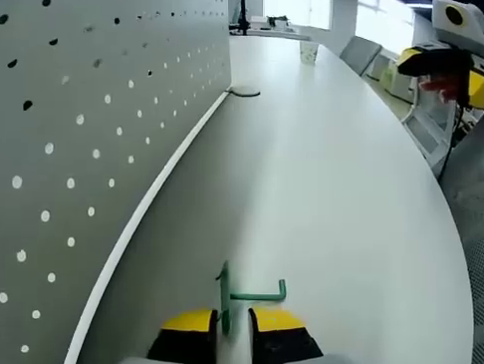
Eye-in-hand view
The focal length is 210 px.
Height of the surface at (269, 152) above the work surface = 0 in
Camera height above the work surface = 5 in
